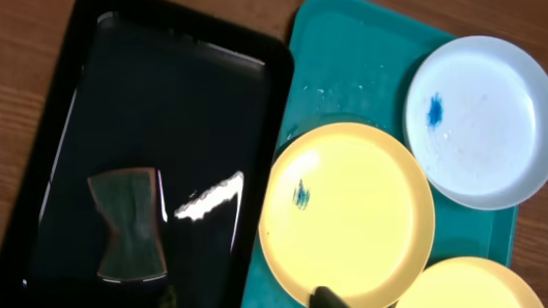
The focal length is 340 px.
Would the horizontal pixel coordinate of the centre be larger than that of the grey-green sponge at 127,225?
Yes.

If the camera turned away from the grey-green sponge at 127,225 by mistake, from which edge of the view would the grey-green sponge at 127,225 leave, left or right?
Left.

